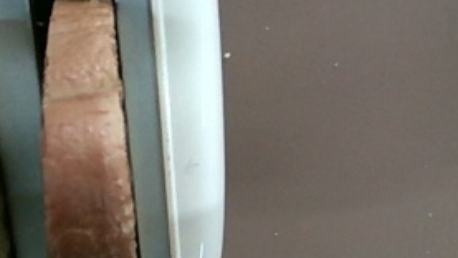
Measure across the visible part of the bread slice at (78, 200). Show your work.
Physical size ≈ 1.8 cm
Opposite edges: (45, 203), (134, 197)
Apparent size = √((134 - 45)² + (203 - 197)²) = 89 px
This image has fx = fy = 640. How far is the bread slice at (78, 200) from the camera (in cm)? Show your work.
Distance from the camera = focal length × physical size / apparent size = 640 × 1.8 / 89 = 12.9 cm
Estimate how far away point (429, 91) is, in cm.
39.4
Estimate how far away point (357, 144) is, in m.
0.40
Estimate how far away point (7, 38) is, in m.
0.20
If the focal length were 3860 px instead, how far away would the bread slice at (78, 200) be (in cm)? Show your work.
Distance from the camera = focal length × physical size / apparent size = 3860 × 1.8 / 89 = 78.1 cm
